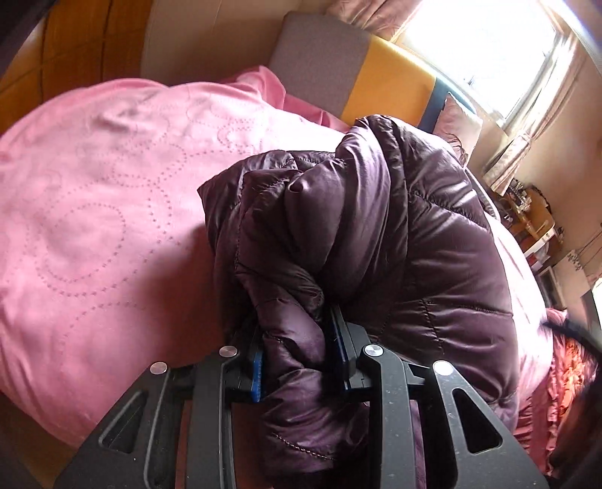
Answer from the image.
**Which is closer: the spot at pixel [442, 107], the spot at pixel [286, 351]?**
The spot at pixel [286, 351]

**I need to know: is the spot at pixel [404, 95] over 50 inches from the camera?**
Nope

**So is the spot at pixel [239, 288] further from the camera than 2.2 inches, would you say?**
Yep

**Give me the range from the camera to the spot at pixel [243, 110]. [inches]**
Approximately 13.3 inches

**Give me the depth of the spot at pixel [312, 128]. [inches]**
Approximately 15.1 inches

